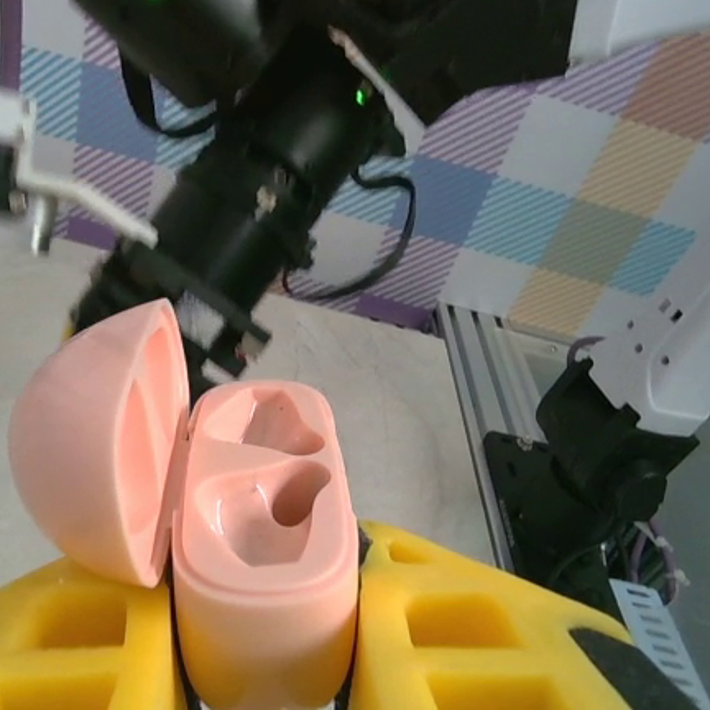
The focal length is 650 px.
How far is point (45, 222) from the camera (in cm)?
23.2
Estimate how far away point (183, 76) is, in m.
0.228
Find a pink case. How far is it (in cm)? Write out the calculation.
Position in the image: (237, 488)
Edge pixels: (69, 343), (352, 643)
Size in the image = sqrt((352 - 69)^2 + (643 - 343)^2) = 412 px
Actual size ≈ 4.5 cm
Depth = focal length * actual size / size in the image = 650 * 4.5 / 412 = 7.1 cm
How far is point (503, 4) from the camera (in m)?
0.209
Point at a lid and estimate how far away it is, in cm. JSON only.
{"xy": [99, 418], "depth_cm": 6.5}
